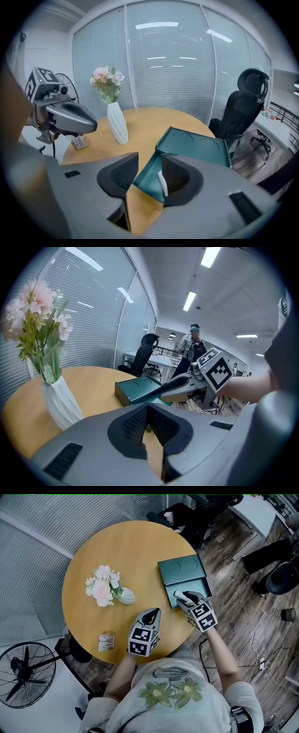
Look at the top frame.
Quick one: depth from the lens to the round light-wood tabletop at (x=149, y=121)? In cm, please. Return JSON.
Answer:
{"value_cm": 55.3}
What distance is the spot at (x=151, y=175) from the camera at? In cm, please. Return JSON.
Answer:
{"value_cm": 19.9}
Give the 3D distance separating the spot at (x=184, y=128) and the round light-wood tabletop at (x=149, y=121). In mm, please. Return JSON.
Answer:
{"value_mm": 263}
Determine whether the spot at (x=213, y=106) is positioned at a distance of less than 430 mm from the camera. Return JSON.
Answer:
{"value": false}
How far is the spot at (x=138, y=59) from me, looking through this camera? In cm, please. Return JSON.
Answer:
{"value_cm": 69.0}
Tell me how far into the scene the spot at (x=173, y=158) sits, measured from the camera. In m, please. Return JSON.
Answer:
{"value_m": 0.081}
